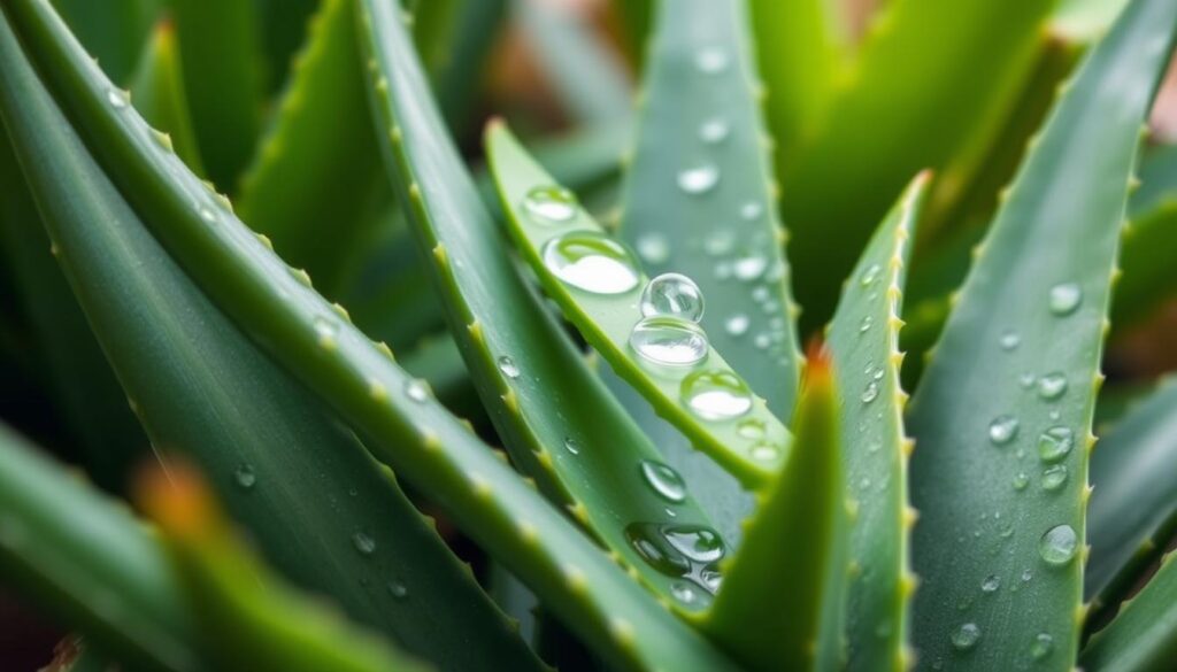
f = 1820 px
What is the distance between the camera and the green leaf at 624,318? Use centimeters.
18.3 centimeters
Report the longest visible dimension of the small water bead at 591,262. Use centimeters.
1.1 centimeters
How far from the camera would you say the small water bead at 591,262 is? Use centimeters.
19.3 centimeters
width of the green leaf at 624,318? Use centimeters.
1.1 centimeters
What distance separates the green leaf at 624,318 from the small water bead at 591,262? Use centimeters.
1.2 centimeters
